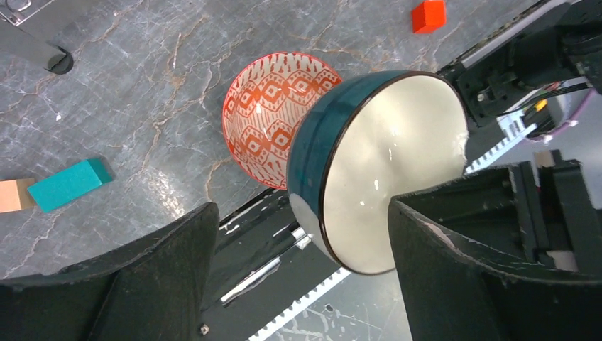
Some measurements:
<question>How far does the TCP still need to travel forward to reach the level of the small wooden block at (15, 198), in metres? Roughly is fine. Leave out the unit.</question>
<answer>0.06</answer>
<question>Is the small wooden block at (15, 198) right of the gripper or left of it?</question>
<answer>left</answer>
